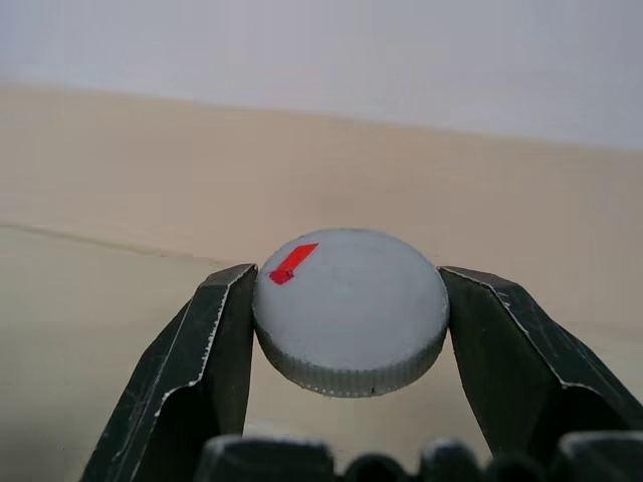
farther target (pixel [225, 332], pixel [316, 272]):
pixel [316, 272]
pixel [376, 282] to pixel [241, 315] straight line:
0.03 m
estimated depth of pixel [376, 282]:
0.09 m
direct distance pixel [357, 385]–pixel [213, 307]:
0.03 m
